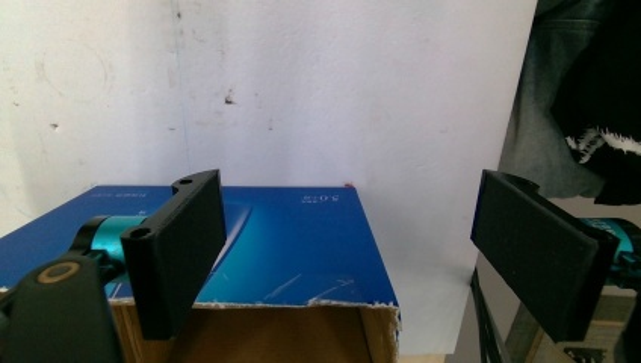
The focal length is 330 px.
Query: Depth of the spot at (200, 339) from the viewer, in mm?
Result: About 259 millimetres from the camera.
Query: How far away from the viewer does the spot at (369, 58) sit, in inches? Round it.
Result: Depth: 11 inches.
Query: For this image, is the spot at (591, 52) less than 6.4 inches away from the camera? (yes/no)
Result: no
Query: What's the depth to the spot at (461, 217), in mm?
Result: I'd say 343 millimetres.
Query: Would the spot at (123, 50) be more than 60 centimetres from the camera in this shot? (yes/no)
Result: no
